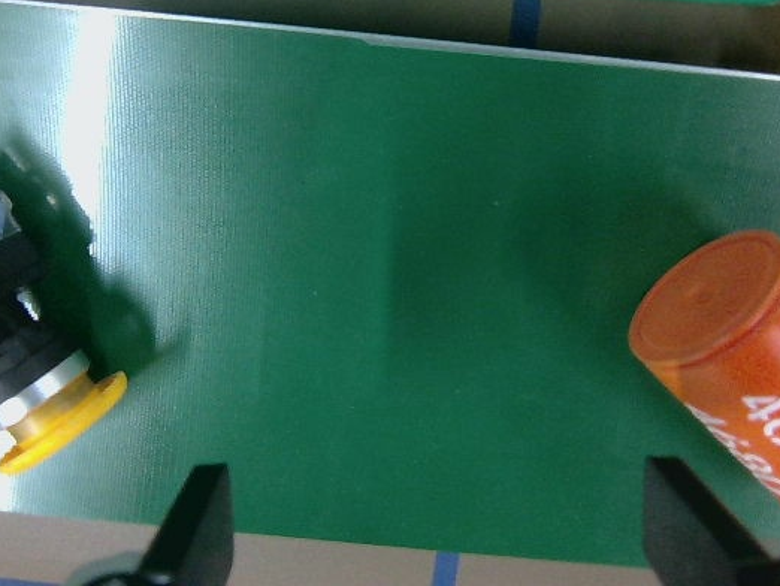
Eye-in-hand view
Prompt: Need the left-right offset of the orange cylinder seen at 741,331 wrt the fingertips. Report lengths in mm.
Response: Just about 68 millimeters to the right.

